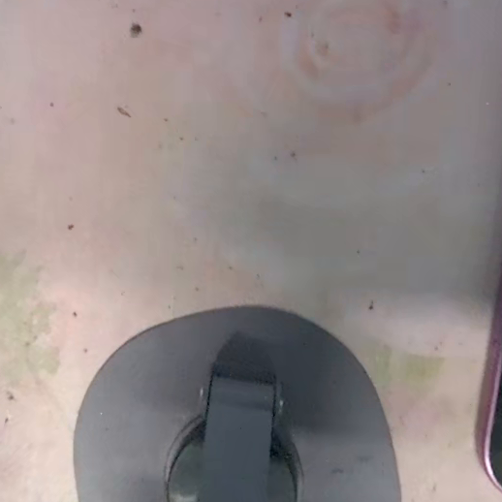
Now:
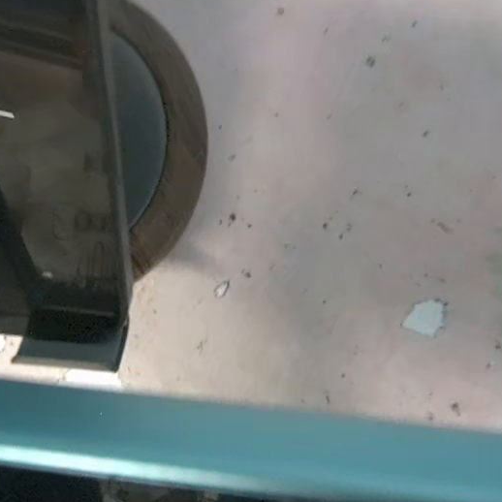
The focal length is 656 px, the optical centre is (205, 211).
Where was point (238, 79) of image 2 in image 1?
out of view
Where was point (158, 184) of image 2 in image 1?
out of view
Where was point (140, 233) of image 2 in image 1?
out of view
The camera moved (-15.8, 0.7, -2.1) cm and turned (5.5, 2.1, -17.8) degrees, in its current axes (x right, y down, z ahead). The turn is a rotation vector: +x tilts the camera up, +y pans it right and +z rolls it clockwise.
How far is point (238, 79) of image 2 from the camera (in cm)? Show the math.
Same point in image 1: out of view, so can't triangulate
Estimated depth ≈ 20.2 cm
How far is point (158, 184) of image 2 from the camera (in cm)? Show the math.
Same point in image 1: out of view, so can't triangulate
Estimated depth ≈ 19.0 cm
